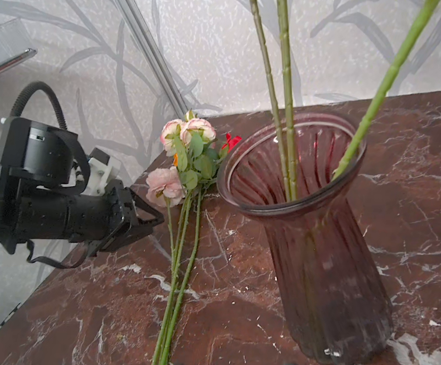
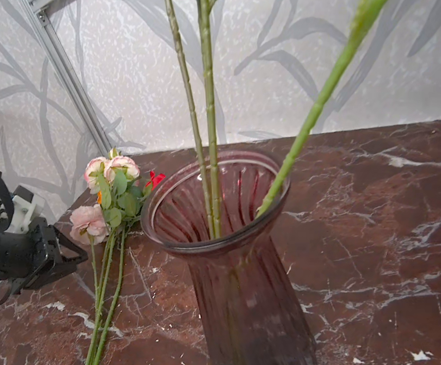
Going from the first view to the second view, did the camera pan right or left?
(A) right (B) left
(A) right
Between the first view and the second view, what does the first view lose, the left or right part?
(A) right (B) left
(A) right
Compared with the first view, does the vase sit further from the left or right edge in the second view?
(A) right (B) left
(A) right
